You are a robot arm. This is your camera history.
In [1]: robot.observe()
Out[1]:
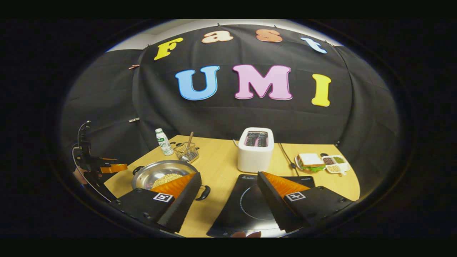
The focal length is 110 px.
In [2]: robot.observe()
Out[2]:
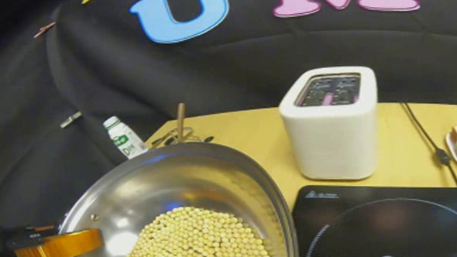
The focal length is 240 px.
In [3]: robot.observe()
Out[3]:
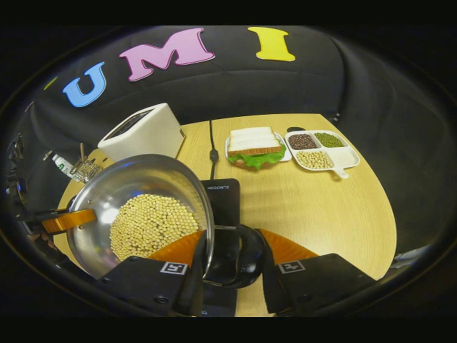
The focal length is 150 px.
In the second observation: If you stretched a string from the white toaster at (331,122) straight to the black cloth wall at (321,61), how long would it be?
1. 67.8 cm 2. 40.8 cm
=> 2. 40.8 cm
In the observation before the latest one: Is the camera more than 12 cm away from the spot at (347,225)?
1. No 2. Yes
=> 2. Yes
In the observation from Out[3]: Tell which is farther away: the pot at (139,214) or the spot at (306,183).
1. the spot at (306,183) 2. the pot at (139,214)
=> 1. the spot at (306,183)
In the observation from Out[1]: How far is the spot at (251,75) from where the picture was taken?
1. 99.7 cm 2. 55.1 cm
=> 2. 55.1 cm
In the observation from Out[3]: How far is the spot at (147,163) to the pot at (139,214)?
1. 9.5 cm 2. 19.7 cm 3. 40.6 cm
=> 1. 9.5 cm
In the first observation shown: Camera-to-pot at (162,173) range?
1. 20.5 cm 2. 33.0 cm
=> 2. 33.0 cm
